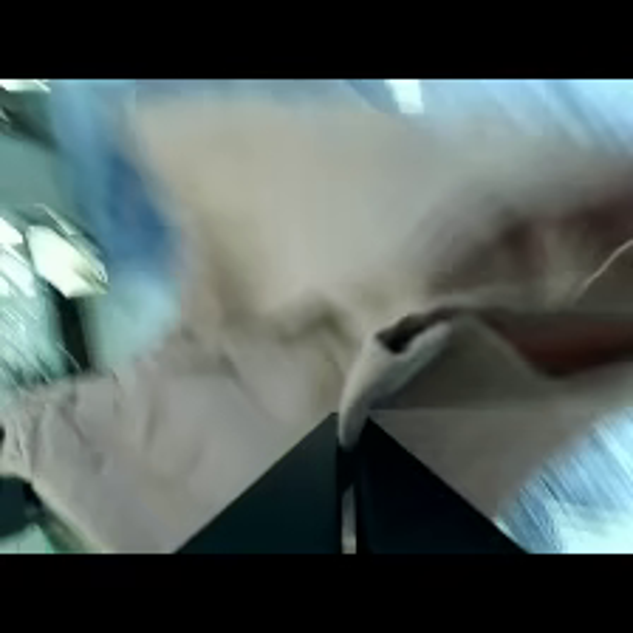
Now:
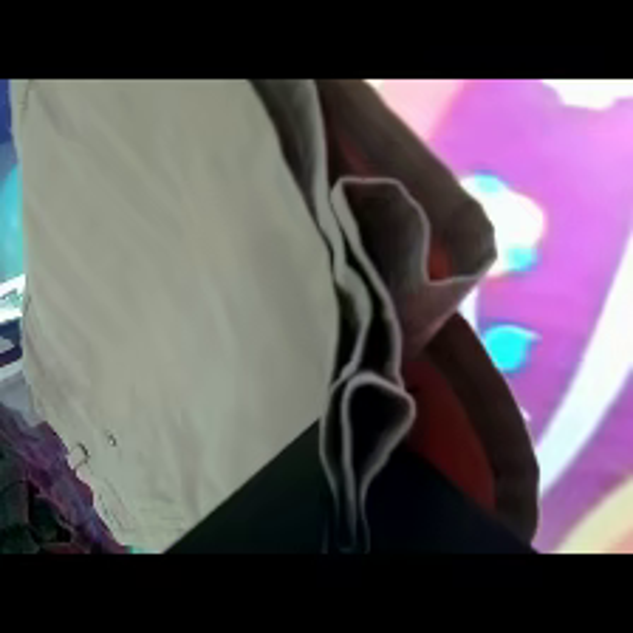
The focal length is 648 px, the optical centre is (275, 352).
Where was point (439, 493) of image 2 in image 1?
on the gripper
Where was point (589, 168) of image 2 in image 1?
out of view
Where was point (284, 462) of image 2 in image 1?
on the gripper
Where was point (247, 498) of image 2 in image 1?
on the gripper
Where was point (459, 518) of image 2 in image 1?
on the gripper
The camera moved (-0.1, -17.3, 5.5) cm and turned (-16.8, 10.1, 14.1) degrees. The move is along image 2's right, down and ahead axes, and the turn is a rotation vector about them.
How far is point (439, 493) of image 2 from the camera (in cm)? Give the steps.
Match in image 1: it moves with the camera, so can't triangulate
Depth by eye: about 11.9 cm
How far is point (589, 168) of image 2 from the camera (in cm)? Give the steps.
Match in image 1: out of view, so can't triangulate
Depth by eye: about 13.1 cm
